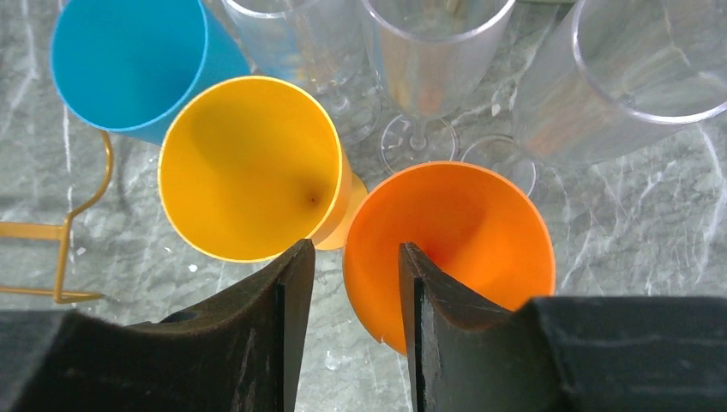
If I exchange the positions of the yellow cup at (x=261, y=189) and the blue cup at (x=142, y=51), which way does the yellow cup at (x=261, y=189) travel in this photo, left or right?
left
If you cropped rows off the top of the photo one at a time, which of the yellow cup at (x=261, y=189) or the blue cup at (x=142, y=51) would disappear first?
the blue cup
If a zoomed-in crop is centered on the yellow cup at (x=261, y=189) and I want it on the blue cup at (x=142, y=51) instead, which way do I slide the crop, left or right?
left
